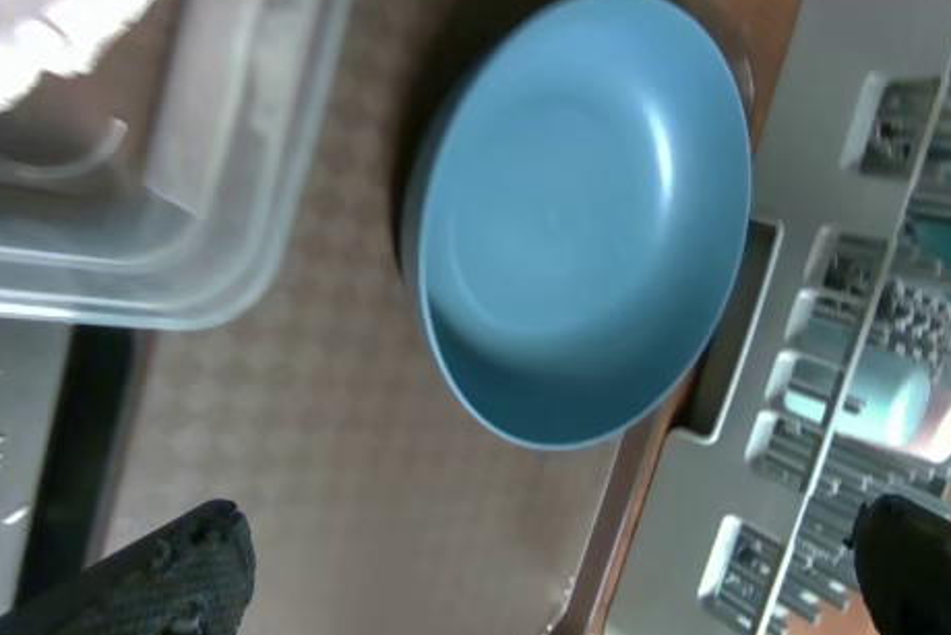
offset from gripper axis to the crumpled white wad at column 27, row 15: 11 cm left, 6 cm up
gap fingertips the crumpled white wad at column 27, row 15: 15 cm
